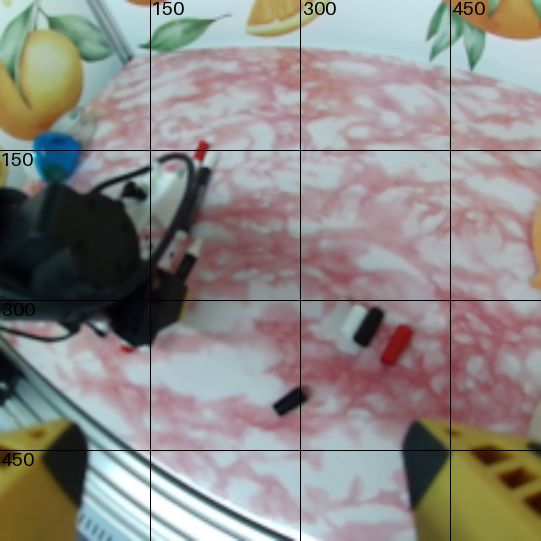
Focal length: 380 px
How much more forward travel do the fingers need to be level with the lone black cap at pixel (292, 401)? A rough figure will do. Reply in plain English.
The lone black cap at pixel (292, 401) lies ahead of the gripper tips, along the gripper axis, by 7 inches.
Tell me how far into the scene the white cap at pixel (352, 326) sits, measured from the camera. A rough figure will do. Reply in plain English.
The depth at the white cap at pixel (352, 326) is 13 inches.
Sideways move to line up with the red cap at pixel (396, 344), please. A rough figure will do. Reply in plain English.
The sideways correction needed to align the end effector with the red cap at pixel (396, 344) is 5 inches to the right.
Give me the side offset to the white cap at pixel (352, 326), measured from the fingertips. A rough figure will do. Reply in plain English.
The lateral shift required before the jaws line up with the white cap at pixel (352, 326) is 4 inches to the right.
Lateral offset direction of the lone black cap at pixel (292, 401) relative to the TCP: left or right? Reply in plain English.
In this image, the lone black cap at pixel (292, 401) sits on the gripper's right.
